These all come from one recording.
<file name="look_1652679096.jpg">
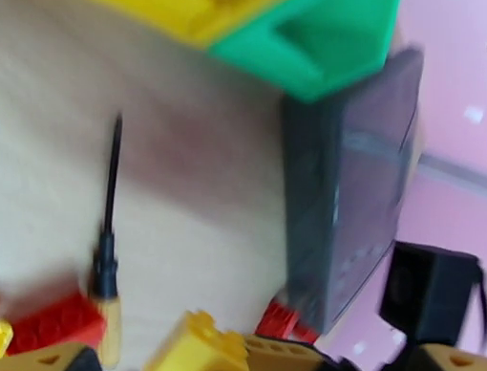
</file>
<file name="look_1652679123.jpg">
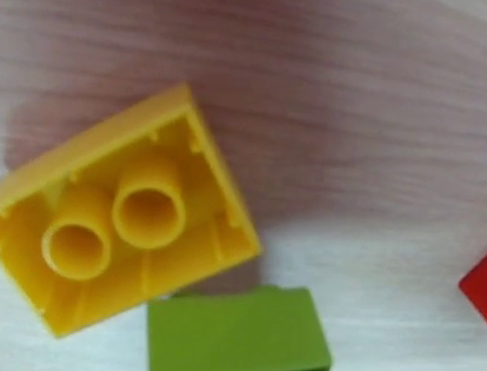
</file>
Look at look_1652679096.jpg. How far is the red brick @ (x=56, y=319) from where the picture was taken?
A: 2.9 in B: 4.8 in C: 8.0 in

C

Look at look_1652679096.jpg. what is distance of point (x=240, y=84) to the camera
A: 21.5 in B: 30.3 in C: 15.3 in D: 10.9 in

D

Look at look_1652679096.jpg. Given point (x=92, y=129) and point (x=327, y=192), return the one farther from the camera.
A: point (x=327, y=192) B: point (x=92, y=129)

A

